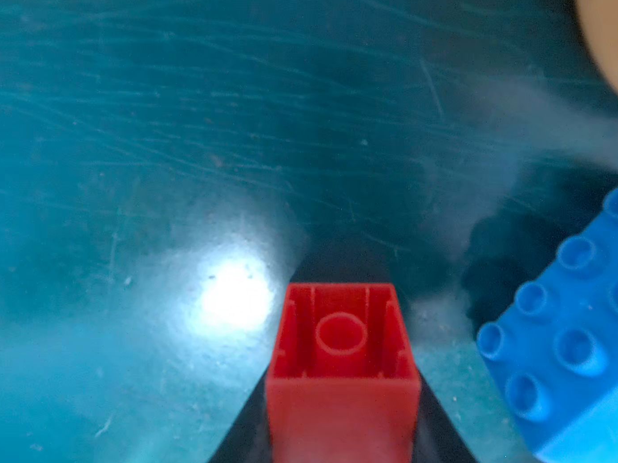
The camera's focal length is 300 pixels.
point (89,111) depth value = 0.079 m
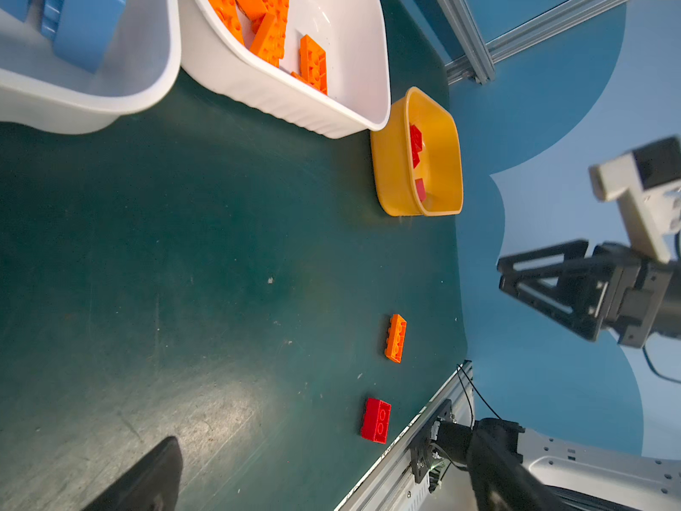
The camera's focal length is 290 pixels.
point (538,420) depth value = 0.710 m
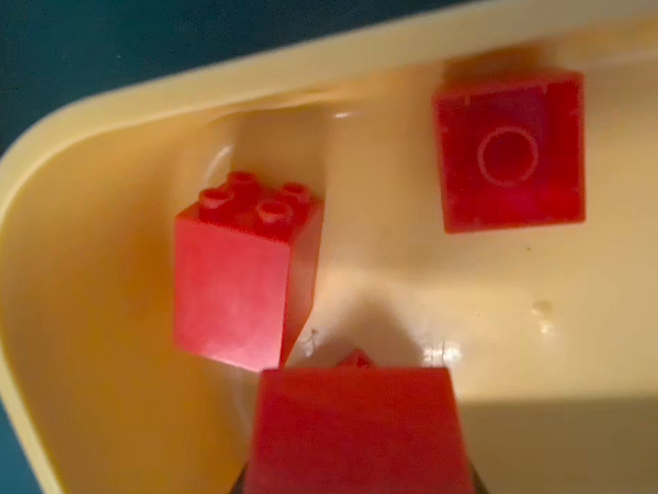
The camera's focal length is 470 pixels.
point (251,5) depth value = 0.128 m
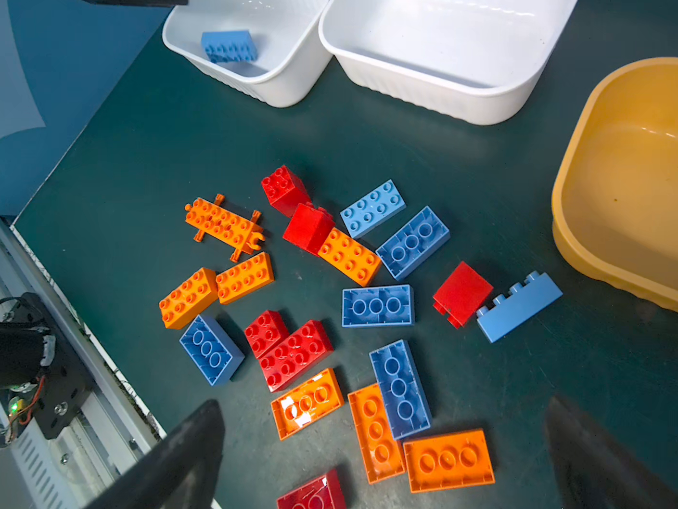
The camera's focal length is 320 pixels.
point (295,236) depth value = 0.341 m
